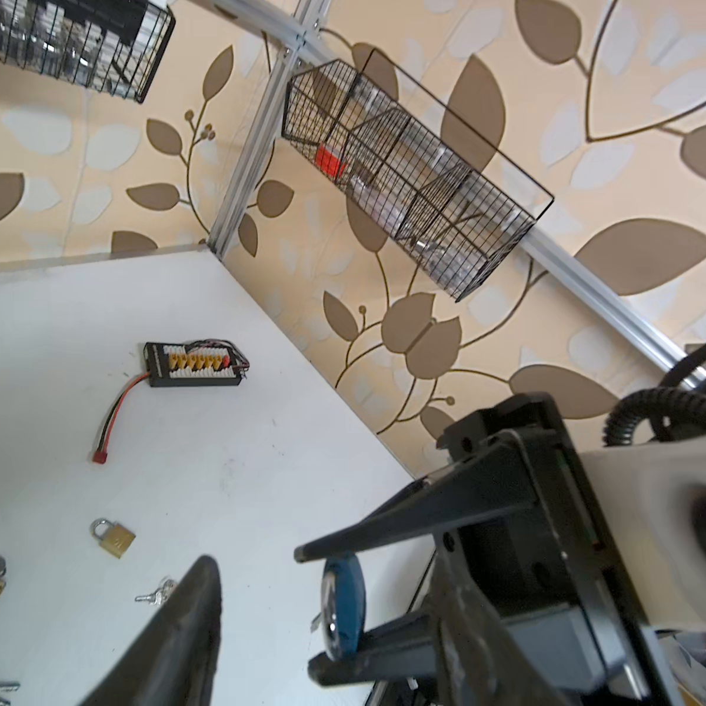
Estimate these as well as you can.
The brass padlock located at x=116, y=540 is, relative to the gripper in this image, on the left.
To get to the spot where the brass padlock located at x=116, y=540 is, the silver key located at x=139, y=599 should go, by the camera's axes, 0.033 metres to the left, 0.048 metres up and 0.016 metres forward.
